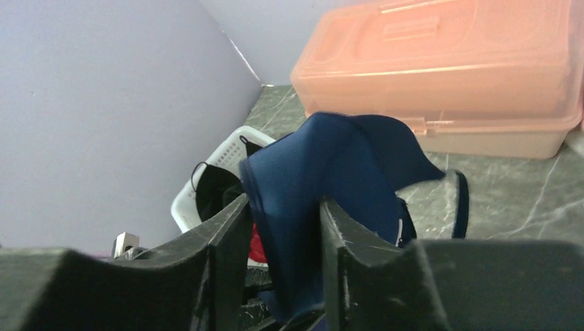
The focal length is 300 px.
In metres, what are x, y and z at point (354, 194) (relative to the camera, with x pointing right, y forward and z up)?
(0.028, 0.149, -0.015)

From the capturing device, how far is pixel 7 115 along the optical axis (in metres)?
0.511

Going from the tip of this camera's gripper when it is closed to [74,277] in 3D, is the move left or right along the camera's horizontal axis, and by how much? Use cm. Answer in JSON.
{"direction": "left", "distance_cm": 2.1}

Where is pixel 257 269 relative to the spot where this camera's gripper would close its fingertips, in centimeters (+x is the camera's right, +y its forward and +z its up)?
(-1.6, 1.5, -4.0)

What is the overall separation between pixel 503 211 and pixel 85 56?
0.803m

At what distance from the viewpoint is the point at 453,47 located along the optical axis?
395 millimetres

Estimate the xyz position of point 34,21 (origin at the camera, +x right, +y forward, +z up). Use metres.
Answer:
(-0.465, 0.524, 0.252)

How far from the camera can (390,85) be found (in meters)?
0.444

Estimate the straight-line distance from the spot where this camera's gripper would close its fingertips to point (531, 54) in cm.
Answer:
36.5

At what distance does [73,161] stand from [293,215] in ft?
2.123

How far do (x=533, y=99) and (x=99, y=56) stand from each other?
75.4cm

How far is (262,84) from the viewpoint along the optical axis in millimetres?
970

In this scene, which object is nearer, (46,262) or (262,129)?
(46,262)

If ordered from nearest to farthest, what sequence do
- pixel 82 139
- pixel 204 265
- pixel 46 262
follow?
pixel 46 262 → pixel 204 265 → pixel 82 139

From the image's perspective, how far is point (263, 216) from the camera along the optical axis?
0.125m

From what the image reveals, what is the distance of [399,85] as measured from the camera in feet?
1.435

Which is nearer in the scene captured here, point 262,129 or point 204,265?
point 204,265

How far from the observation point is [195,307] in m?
0.065

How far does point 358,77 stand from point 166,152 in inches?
20.49

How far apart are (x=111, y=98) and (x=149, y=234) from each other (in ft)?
1.079

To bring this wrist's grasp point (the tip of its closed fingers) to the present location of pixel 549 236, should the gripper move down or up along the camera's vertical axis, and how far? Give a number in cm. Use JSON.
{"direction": "down", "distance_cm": 8.1}

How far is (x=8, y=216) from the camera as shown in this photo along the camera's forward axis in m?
0.526

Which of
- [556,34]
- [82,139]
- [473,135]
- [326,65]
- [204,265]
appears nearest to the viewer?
[204,265]

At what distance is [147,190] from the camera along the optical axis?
0.719 metres

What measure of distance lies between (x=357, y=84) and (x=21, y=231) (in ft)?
2.149

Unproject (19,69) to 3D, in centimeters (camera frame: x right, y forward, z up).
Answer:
(-48.5, 51.7, 16.5)

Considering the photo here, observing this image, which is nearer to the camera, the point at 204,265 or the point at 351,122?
the point at 204,265
